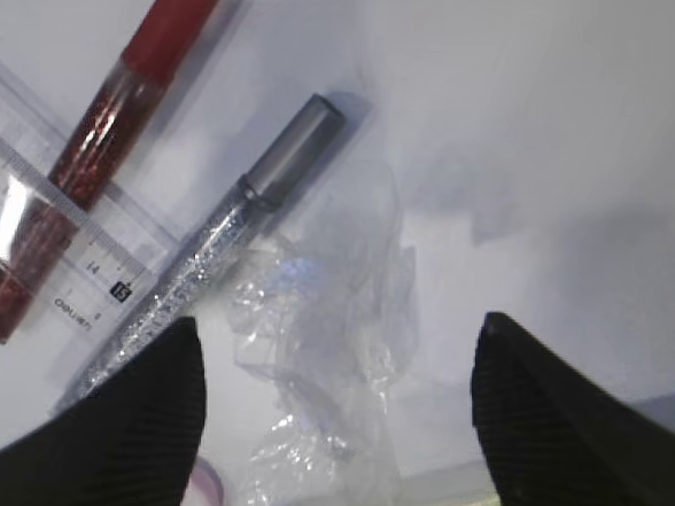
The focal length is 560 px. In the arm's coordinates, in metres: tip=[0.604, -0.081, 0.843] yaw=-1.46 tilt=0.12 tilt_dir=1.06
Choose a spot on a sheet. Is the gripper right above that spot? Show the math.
Sheet: at (317, 304)
Going straight down, the gripper lands at: (348, 242)
Error right in the picture ~ -0.009 m
Error up in the picture ~ -0.021 m
Picture right, in the arm's axes = (cos(yaw), sin(yaw)) = (cos(-1.46), sin(-1.46)) = (0.111, -0.994)
Picture up, in the arm's axes = (-sin(yaw), cos(yaw)) = (0.994, 0.111)
Move = error right * picture right + error up * picture up = -0.009 * (0.111, -0.994) + (-0.021) * (0.994, 0.111) = (-0.022, 0.007) m
Goal = tip + move = (0.604, -0.081) + (-0.022, 0.007) = (0.582, -0.074) m
Length of the move = sqrt((-0.022)**2 + 0.007**2) = 0.023 m
Lined up (within 0.02 m)? 0.023 >= 0.02, so no
